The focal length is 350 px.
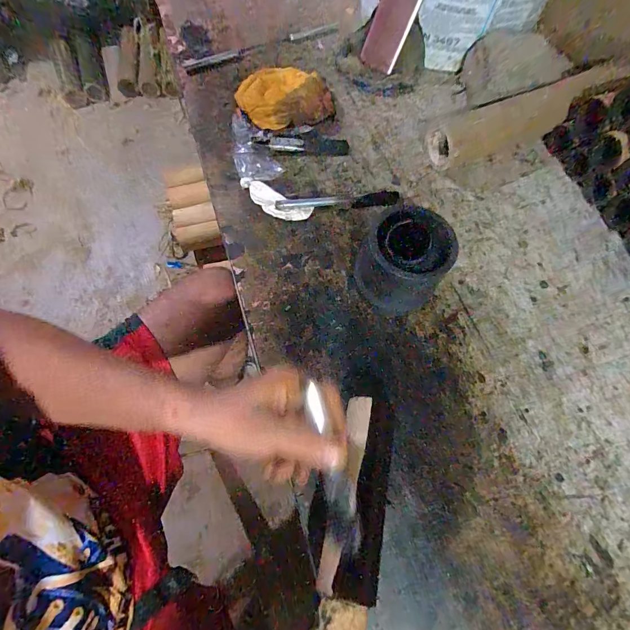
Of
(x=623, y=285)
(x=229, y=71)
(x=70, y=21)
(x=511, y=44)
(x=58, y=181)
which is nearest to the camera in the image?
(x=623, y=285)

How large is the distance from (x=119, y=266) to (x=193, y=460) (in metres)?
0.623

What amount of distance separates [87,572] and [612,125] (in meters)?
0.803

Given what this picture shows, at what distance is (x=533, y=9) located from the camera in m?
0.561

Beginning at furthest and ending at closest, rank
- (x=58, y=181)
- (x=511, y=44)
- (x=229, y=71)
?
(x=58, y=181), (x=229, y=71), (x=511, y=44)

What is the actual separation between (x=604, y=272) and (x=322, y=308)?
413 mm

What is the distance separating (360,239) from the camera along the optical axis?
503mm

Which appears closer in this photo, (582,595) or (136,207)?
(582,595)

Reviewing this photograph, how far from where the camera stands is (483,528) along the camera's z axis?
37.9cm

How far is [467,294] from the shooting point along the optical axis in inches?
19.17

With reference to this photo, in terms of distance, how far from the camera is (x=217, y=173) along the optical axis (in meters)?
0.545

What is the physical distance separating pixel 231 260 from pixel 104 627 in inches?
15.81

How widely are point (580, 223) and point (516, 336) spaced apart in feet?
0.750

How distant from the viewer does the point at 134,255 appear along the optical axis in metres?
1.103

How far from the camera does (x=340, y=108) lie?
1.992ft

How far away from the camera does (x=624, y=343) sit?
46.2 centimetres

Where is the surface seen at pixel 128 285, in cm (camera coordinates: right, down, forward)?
(-55.8, -8.7, 105.5)

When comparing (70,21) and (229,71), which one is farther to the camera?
(70,21)

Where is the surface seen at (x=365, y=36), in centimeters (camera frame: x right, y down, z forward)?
(9.2, -50.5, 63.8)

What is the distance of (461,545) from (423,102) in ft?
2.190

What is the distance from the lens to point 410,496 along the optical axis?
1.272 ft

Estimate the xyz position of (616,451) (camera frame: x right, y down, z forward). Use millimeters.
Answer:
(353, 160, 412)

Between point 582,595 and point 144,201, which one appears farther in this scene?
point 144,201
